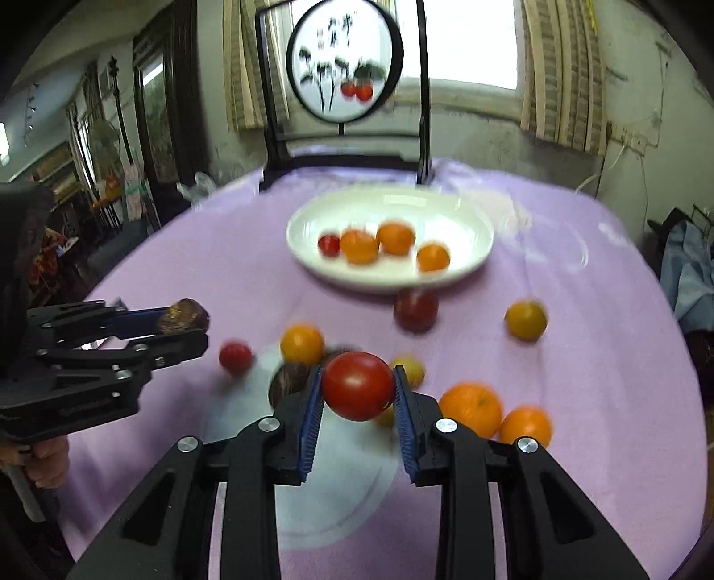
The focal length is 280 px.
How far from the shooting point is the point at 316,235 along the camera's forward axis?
14.15 inches

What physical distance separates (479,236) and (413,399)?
28.8cm

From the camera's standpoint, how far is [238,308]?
0.910 feet

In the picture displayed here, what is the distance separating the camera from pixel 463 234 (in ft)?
1.122

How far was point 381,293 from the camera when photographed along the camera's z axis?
0.914 ft

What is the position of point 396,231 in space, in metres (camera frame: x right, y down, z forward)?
(0.042, -0.079, 0.293)

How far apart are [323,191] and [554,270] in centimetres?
41.1

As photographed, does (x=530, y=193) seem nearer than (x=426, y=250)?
No

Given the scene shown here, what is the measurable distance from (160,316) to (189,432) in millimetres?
98

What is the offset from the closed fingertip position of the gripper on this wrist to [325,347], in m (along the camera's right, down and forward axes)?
(-0.028, -0.002, 0.087)

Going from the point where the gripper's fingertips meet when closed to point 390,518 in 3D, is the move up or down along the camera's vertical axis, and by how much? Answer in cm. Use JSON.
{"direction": "down", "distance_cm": 9.6}

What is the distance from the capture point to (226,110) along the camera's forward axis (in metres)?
1.010

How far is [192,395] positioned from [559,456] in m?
0.302

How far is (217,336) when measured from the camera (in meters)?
0.251

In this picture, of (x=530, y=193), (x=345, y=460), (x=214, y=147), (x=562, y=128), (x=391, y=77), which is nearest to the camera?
(x=345, y=460)

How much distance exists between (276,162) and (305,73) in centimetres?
22.5

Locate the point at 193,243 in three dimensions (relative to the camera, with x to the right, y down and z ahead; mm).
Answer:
(-278, -102, 395)

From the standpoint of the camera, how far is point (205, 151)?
1.285m

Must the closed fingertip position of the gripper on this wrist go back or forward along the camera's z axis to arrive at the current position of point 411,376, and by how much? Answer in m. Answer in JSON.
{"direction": "forward", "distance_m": 0.059}

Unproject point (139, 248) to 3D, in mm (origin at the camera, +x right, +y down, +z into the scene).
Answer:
(-437, -110, 411)

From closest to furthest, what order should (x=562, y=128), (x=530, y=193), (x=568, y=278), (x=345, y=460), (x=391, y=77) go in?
(x=345, y=460) < (x=568, y=278) < (x=391, y=77) < (x=530, y=193) < (x=562, y=128)

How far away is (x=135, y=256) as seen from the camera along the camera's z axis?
395 mm

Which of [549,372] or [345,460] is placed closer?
[345,460]

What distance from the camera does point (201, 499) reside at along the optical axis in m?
0.048

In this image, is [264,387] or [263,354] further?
[263,354]

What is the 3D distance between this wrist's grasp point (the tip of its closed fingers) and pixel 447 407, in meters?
0.068

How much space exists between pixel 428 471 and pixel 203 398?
0.689ft
